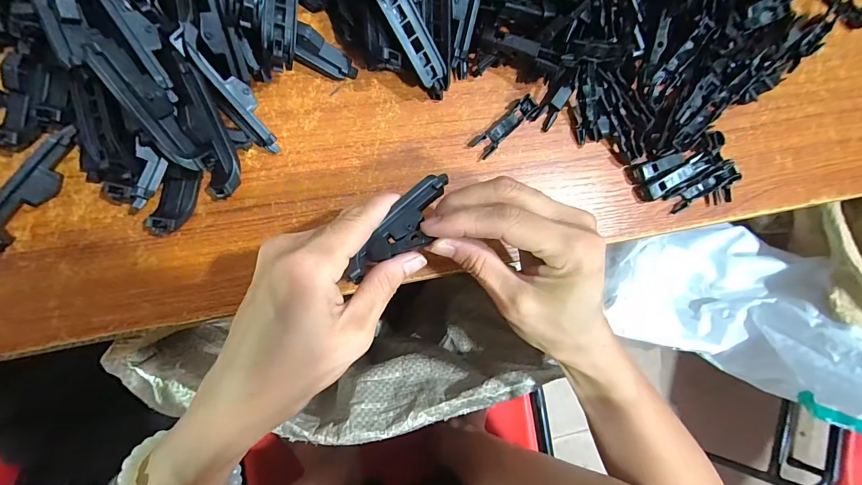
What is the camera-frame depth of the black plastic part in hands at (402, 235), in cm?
19.3
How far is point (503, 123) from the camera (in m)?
0.25
